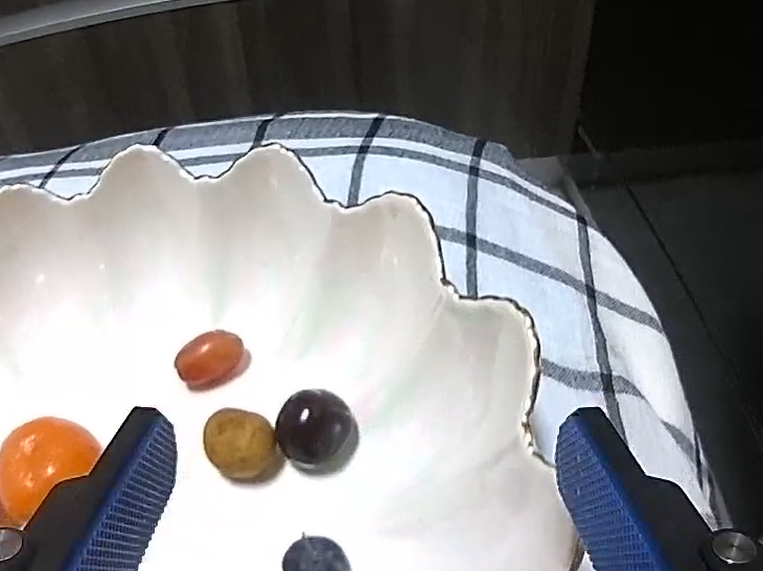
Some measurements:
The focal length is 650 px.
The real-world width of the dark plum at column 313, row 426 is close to 1 inch.
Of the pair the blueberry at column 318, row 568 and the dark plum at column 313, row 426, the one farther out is the dark plum.
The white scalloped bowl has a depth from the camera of 10 inches.
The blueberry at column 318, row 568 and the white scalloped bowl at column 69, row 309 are 6 inches apart.
